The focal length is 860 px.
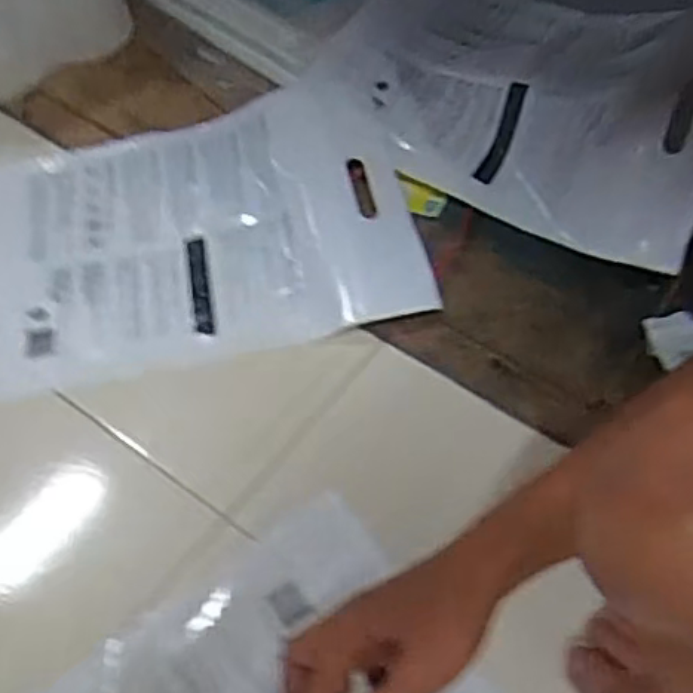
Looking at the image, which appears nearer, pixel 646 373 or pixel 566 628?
pixel 566 628

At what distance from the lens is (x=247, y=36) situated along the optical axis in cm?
97.5

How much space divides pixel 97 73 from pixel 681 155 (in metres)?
0.652

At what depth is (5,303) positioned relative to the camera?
82.3 centimetres

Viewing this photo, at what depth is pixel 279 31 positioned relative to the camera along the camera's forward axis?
95.1 centimetres

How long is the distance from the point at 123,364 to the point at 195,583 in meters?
0.211

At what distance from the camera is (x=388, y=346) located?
30.74 inches

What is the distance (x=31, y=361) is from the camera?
784 millimetres

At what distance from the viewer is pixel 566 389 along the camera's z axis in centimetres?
75.5

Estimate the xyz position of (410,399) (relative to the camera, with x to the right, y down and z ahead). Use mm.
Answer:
(56, 46, 751)

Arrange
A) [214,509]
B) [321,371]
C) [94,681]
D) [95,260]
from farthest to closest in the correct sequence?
[95,260] > [321,371] > [214,509] > [94,681]

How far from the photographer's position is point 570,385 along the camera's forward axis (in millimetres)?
757

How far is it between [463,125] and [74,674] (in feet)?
2.015

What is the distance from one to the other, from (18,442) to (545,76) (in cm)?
62.7

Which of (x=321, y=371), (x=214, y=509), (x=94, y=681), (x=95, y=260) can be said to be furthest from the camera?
(x=95, y=260)

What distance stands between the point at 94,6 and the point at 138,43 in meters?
0.062

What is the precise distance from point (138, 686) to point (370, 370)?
308 millimetres

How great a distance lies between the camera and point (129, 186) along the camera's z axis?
90.6 centimetres

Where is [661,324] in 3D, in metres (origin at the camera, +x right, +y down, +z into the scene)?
(0.284, -0.020, 0.762)

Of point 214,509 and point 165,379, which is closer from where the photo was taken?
point 214,509

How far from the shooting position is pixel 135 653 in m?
0.642

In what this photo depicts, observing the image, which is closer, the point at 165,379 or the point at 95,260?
the point at 165,379

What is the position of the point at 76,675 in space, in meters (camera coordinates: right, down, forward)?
(-0.191, 0.233, 0.636)
